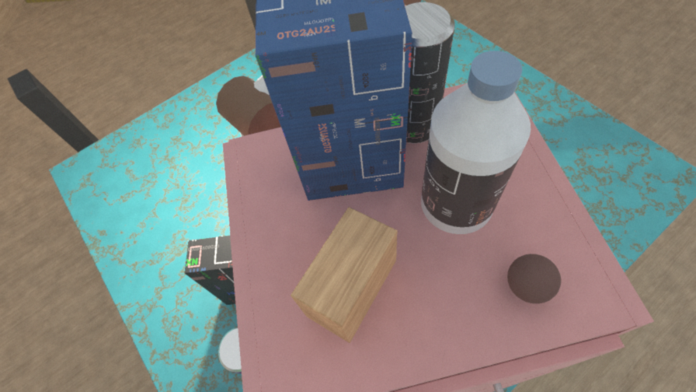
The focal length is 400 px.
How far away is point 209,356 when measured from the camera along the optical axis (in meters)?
0.814

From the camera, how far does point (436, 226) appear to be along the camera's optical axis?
0.379m

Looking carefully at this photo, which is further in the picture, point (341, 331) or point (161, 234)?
point (161, 234)

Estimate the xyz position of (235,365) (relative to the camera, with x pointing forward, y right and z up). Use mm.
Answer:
(767, -214, -323)

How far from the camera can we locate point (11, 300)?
1.950m

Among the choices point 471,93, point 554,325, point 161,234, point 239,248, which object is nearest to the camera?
point 471,93

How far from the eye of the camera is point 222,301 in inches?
32.99

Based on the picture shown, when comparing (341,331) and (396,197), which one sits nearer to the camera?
(341,331)

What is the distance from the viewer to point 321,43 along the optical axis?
247mm

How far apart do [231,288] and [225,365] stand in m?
0.145

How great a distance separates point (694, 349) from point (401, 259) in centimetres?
186.6

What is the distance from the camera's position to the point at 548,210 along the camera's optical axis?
37.8 cm

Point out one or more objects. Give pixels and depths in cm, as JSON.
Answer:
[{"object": "bottle", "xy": [475, 145], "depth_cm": 26.9}, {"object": "ball", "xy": [534, 278], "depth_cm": 31.0}, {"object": "box", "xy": [339, 89], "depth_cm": 27.9}, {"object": "block", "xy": [347, 274], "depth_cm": 29.5}]

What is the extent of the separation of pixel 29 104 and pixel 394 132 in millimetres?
1439

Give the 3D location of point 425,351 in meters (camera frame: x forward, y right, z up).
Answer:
(0.327, 0.063, -0.126)

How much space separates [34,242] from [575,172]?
2477mm

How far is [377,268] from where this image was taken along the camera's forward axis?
306 millimetres

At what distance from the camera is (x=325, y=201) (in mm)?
405
